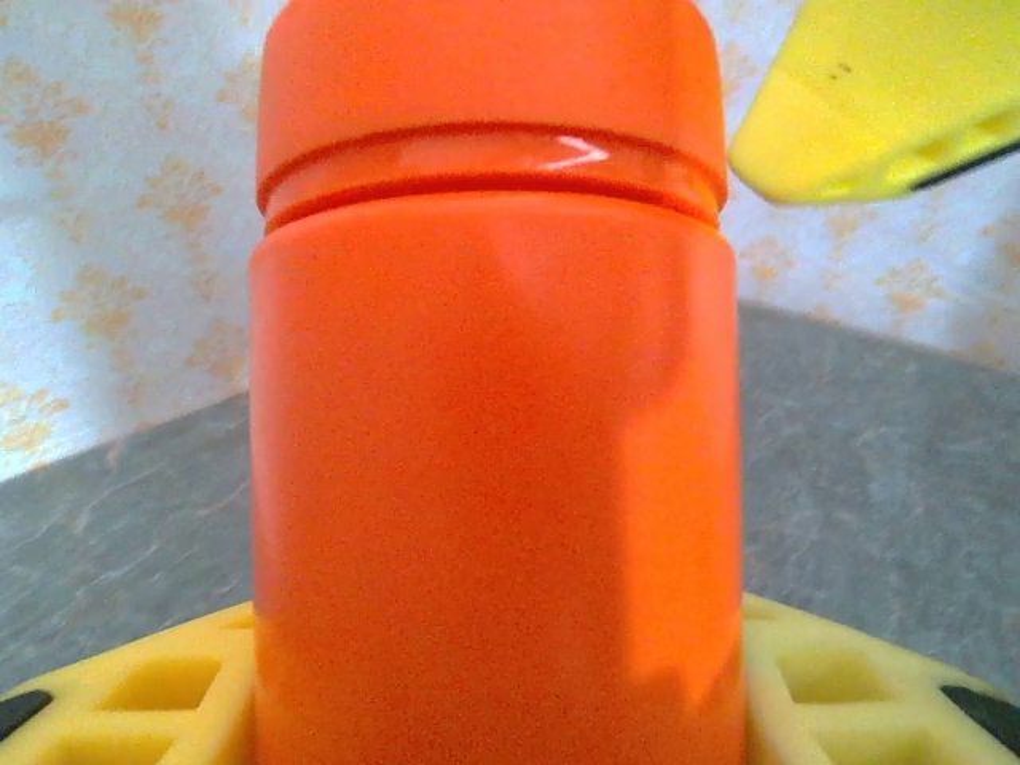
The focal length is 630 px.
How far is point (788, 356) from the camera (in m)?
0.55
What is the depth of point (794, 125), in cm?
11.5
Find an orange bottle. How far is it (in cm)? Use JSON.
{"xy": [494, 478], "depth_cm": 5.1}
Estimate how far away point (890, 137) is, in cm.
10.9
